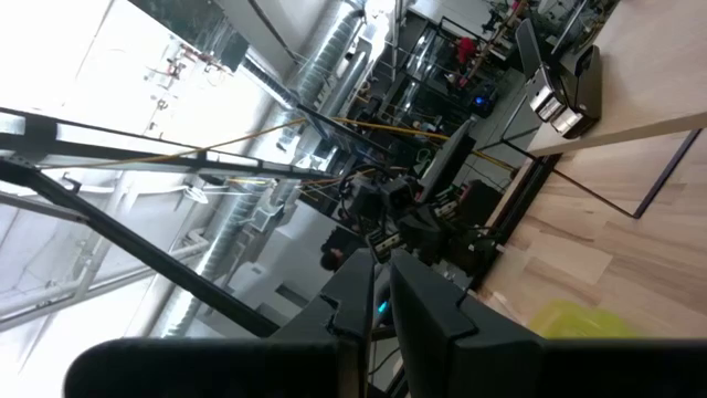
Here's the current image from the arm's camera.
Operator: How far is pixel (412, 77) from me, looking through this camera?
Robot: About 4572 millimeters
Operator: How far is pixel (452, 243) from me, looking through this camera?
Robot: About 762 millimeters
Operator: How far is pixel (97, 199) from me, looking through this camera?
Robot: About 2729 millimeters
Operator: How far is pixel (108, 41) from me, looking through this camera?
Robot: About 2169 millimeters
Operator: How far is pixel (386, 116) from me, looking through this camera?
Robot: About 4677 millimeters
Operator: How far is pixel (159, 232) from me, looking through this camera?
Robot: About 3682 millimeters
